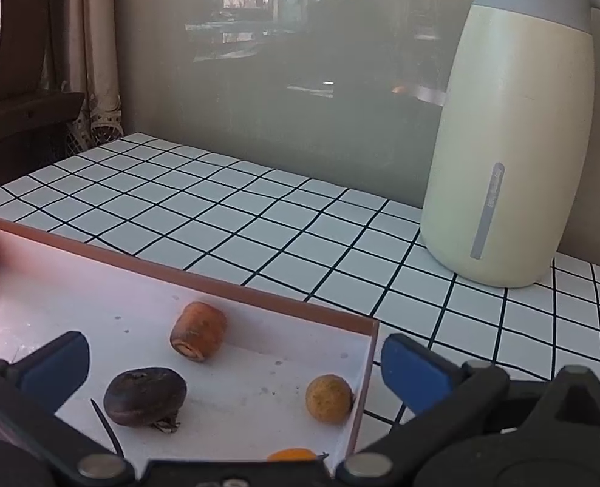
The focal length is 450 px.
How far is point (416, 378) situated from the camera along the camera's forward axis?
113 mm

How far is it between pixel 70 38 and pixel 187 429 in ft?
1.978

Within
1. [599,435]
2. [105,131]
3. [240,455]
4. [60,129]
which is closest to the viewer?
[599,435]

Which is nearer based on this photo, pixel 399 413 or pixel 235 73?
pixel 399 413

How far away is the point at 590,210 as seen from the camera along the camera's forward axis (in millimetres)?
411

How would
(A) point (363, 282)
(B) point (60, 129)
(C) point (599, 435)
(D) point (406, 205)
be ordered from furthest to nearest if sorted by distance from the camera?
(B) point (60, 129) > (D) point (406, 205) > (A) point (363, 282) > (C) point (599, 435)

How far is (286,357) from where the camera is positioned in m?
0.263

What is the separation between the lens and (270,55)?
20.25 inches

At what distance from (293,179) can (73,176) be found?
259 mm

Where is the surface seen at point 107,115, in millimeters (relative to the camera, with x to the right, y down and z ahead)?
(-294, -199, 634)

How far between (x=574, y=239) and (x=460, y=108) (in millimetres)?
227

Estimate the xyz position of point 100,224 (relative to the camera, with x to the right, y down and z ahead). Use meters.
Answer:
(-0.184, -0.017, 0.390)

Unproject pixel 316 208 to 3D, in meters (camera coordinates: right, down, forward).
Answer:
(0.016, -0.035, 0.455)

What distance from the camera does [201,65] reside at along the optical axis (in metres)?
0.565

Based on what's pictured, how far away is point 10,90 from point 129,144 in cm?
19.8

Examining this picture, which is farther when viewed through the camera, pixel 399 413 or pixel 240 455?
pixel 399 413

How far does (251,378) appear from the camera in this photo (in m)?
0.253

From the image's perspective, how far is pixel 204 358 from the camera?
0.249m

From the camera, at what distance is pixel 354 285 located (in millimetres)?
348

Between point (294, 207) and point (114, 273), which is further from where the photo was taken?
point (294, 207)

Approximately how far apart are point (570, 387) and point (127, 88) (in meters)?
0.702

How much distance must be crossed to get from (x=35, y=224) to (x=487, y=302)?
1.339ft

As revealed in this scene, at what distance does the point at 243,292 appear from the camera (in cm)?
25.5
